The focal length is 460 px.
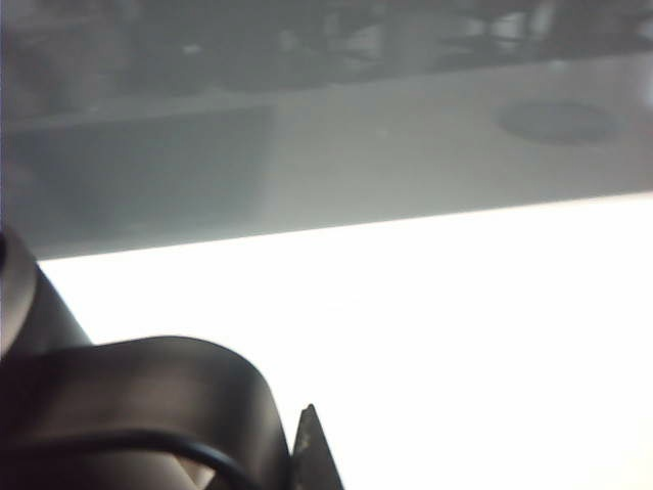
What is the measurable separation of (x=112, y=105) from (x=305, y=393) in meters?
0.239

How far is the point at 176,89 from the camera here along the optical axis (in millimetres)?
320

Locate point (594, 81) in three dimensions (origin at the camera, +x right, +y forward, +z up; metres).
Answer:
(0.188, 0.325, 0.115)

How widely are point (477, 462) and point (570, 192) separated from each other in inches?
8.95

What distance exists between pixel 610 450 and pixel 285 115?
0.967ft

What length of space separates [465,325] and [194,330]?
0.220m

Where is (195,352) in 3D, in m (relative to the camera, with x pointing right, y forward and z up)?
(-0.021, 0.076, -0.017)

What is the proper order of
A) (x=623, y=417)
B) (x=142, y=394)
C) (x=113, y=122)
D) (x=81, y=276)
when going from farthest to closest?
1. (x=81, y=276)
2. (x=113, y=122)
3. (x=623, y=417)
4. (x=142, y=394)

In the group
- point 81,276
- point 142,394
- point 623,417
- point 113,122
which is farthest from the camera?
point 81,276

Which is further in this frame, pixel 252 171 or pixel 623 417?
pixel 252 171

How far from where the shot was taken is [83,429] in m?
0.062

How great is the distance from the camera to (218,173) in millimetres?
356

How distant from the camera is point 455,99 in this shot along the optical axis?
1.083 feet

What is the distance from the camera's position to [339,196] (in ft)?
1.218

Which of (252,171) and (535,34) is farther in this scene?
(252,171)

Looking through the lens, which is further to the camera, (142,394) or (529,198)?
(529,198)

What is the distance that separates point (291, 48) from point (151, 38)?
89 millimetres

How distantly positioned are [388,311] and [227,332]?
13.5 centimetres

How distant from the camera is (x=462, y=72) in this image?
0.320 metres

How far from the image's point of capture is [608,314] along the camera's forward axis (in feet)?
1.194

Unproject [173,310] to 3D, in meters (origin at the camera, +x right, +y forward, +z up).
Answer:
(-0.133, 0.406, -0.057)

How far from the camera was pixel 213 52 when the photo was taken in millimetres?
307

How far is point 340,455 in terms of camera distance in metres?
0.282
